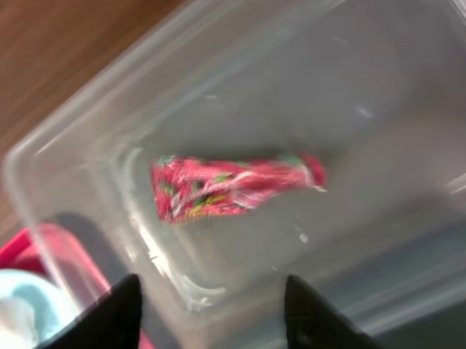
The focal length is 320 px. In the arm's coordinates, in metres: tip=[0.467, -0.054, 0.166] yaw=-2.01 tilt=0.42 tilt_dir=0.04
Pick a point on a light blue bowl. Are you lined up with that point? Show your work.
Light blue bowl: at (5, 282)
Where the gripper would land: (254, 205)
Gap right in the image ≈ -0.244 m
Gap up in the image ≈ -0.086 m
Image right, in the arm's axes = (cos(yaw), sin(yaw)) = (cos(-2.01), sin(-2.01)) = (-0.425, -0.905)
Image up, in the arm's axes = (-sin(yaw), cos(yaw)) = (0.905, -0.425)
Move = gap right × image right + gap up × image up = -0.244 × (-0.425, -0.905) + (-0.086) × (0.905, -0.425) = (0.026, 0.257) m
New position = tip + move = (0.467, -0.054) + (0.026, 0.257) = (0.493, 0.203) m
Length of the move = √(0.026² + 0.257²) = 0.258 m
Lined up (within 0.02 m)? 0.258 ≥ 0.02, so no
